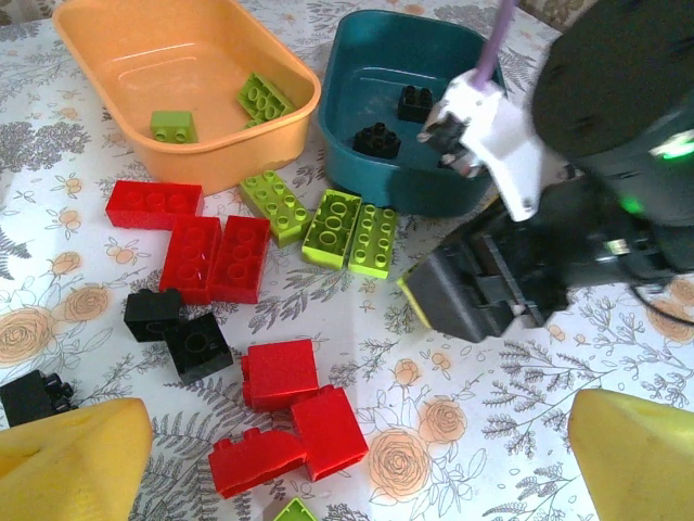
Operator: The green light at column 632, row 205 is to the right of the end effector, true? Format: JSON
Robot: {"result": true}
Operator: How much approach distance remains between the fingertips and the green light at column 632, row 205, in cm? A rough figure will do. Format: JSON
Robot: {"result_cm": 7}
